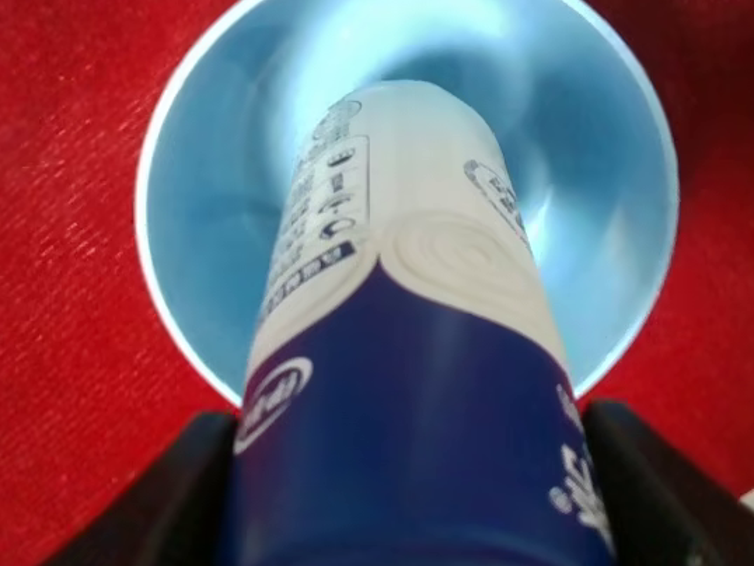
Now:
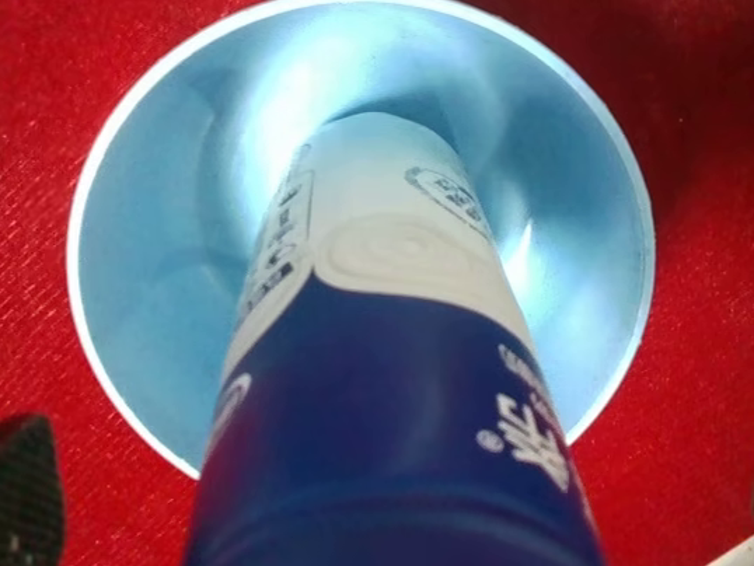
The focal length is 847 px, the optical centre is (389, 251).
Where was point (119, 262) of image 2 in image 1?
[177, 194]
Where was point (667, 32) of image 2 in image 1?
[686, 17]
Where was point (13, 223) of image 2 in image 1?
[61, 162]
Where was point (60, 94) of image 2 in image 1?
[118, 41]
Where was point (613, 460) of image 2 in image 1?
hidden
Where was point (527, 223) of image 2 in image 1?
[548, 191]
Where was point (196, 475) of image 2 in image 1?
[238, 397]
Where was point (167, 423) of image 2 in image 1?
[213, 348]
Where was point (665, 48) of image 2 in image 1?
[683, 31]
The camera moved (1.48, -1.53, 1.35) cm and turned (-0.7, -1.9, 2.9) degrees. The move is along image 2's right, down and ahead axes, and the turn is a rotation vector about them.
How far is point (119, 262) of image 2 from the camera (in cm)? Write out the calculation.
Same point in image 1: (177, 194)
Lens distortion: small
Without the rotation = (177, 194) rotated by (0.7, 1.9, -2.9) degrees = (204, 194)
Parallax in x = 204 - 119 = 85 px
Pixels from centre = 204 - 389 = -185 px
Depth = (focal length · move right - pixels from centre · move ahead) / parallax = (847 · 1.48 - (-185) · 1.35) / 85 = (1253.56 - (-249.75)) / 85 = 1503.31 / 85 = 17.7 cm
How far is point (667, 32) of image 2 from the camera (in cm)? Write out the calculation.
Same point in image 1: (686, 17)
Lens distortion: small
Without the rotation = (686, 17) rotated by (0.7, 1.9, -2.9) degrees = (706, -13)
Parallax in y = -13 - 32 = -45 px
Pixels from centre = -13 - 251 = -264 px
Depth = (focal length · move down - pixels from centre · move ahead) / parallax = (847 · (-1.53) - (-264) · 1.35) / (-45) = (-1295.91 - (-356.4)) / (-45) = -939.51 / (-45) = 20.9 cm
